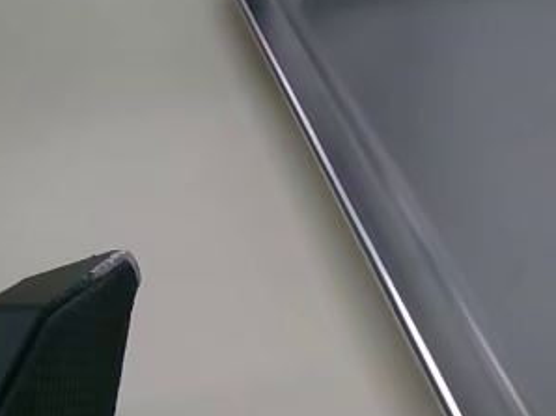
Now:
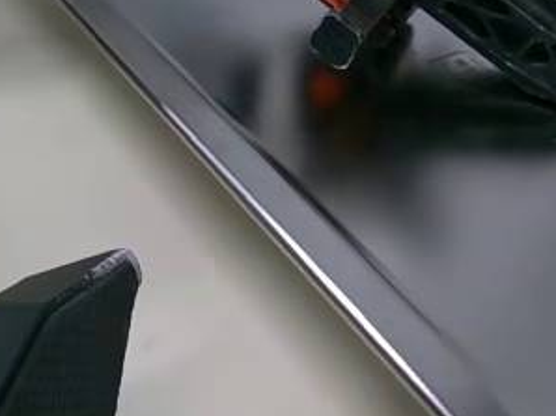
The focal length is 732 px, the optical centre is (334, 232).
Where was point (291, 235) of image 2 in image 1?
[394, 303]
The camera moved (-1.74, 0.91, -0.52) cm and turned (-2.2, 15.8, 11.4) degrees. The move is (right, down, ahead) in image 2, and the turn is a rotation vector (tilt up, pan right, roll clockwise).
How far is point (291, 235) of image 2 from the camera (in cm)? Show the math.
Same point in image 1: (394, 303)
Lens distortion: small
With the camera's turn undone = (394, 303) rotated by (2.2, -15.8, -11.4) degrees = (202, 282)
Shift in x = 202 - 291 = -89 px
Pixels from centre = 202 - 334 = -132 px
Depth = (focal length × move right - pixels from centre × move ahead) / shift = (732 × (-1.74) - (-132) × (-0.52)) / (-89) = (-1273.68 - 68.64) / (-89) = -1342.32 / (-89) = 15.1 cm
